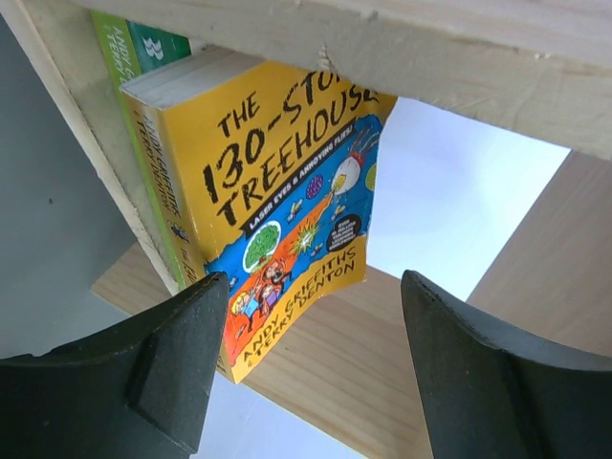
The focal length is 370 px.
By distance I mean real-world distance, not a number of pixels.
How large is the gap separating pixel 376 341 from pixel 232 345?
0.829ft

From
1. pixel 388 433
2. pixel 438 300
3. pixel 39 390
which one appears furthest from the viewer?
pixel 388 433

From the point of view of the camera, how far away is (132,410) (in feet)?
0.241

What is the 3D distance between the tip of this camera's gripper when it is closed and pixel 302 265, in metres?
0.083

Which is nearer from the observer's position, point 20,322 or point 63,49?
point 63,49

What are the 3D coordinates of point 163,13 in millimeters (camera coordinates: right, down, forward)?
(-33, -49, 84)

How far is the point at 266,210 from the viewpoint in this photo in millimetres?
172

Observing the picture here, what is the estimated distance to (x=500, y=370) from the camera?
6.7cm

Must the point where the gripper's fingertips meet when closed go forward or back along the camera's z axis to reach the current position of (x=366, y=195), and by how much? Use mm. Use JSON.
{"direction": "forward", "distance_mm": 99}

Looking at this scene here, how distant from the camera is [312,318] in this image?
43.8 cm

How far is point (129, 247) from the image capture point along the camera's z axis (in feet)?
1.653

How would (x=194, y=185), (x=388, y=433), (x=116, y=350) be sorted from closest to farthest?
(x=116, y=350) → (x=194, y=185) → (x=388, y=433)

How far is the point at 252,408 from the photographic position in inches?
34.41

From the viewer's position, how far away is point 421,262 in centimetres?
72.6

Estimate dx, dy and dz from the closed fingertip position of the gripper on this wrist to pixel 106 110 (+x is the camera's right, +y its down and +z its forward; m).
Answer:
(-0.084, -0.068, 0.001)

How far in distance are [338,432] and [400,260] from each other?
442 mm

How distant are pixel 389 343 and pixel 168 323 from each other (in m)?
0.366

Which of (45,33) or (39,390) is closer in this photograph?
(39,390)

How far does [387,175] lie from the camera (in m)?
0.611

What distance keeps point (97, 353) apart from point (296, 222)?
0.451ft

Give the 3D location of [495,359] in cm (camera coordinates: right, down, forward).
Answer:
(3.4, 2.4, 6.9)

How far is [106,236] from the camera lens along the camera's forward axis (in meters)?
0.463

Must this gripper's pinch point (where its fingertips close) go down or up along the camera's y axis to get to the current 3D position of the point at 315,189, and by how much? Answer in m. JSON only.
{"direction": "up", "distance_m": 0.040}

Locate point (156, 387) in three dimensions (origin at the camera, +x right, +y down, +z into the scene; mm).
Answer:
(-35, 36, 84)

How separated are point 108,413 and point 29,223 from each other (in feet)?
1.272

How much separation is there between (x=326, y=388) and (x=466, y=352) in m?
0.341

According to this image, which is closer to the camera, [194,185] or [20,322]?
[194,185]
